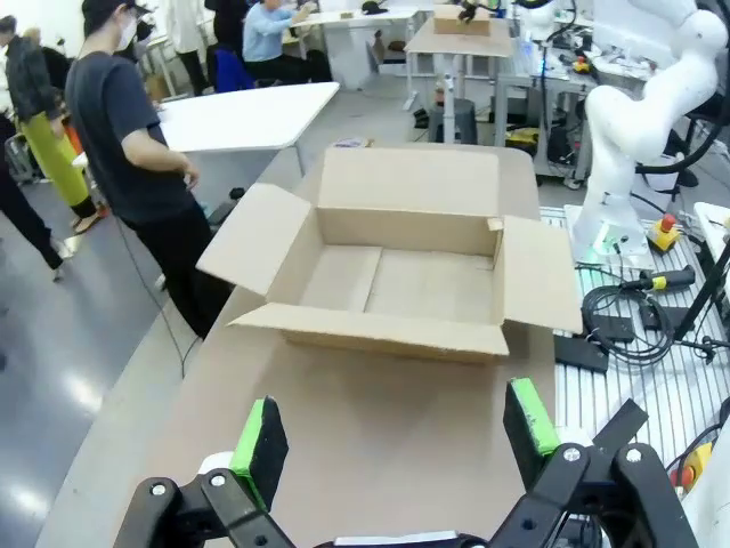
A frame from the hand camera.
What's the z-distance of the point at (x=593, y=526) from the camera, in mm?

490 millimetres

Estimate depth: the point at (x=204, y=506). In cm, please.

9.7 centimetres

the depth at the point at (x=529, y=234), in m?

0.657 metres

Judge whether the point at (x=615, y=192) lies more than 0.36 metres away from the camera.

Yes

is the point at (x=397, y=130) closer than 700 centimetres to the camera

Yes

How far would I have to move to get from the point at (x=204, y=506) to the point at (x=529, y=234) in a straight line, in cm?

66.3 centimetres

